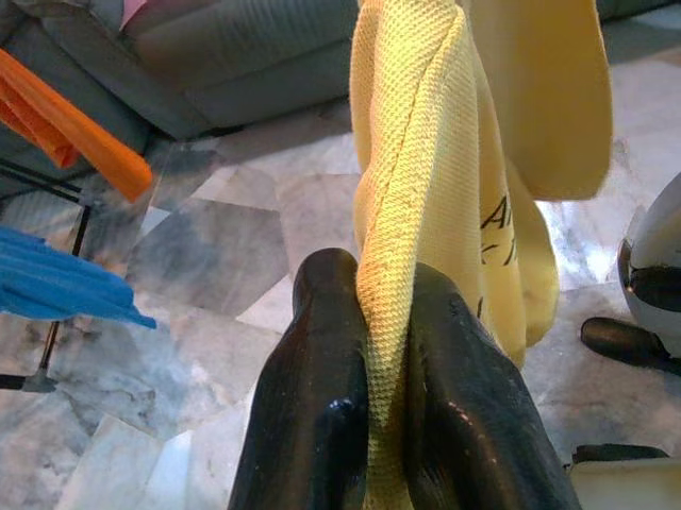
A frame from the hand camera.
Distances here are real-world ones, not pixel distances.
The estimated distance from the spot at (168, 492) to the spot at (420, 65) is 40.6 inches.
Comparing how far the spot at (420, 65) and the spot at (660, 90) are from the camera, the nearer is the spot at (420, 65).
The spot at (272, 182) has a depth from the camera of 45.7 inches.
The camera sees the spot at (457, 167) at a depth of 3.8 inches.
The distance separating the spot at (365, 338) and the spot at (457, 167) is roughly 2.0 inches.
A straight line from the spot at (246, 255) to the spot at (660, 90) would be 39.1 inches long.
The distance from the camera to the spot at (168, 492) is 34.8 inches.
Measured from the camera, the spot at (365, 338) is 2.5 inches away.
